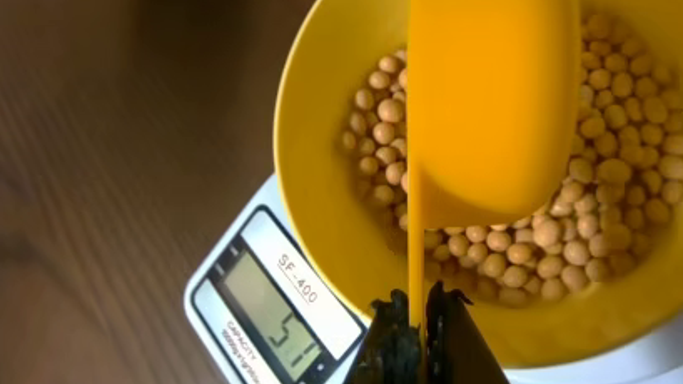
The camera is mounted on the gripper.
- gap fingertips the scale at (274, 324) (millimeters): 127
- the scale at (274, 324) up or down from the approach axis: down
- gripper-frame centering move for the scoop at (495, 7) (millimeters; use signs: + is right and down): 16, -55
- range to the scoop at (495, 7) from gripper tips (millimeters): 62
